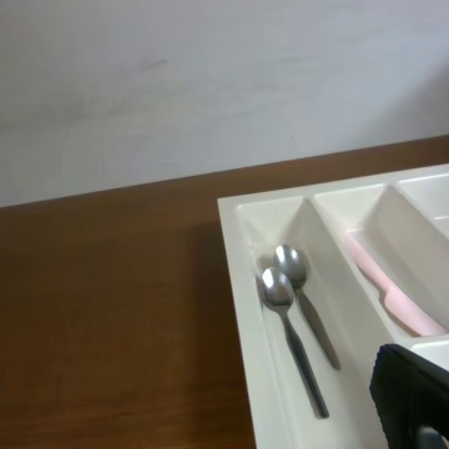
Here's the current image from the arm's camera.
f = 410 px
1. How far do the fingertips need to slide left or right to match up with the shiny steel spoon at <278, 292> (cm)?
Something like 8.0 centimetres to the right.
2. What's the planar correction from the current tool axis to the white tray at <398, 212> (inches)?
Shift 8.1 inches to the right and 3.4 inches down.
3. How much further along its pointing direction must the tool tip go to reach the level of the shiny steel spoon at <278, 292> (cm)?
21.2 centimetres along the approach axis.
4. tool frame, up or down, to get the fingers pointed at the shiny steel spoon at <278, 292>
Shift down.
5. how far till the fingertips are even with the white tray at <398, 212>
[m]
Roughly 0.282 metres ahead of the tips.
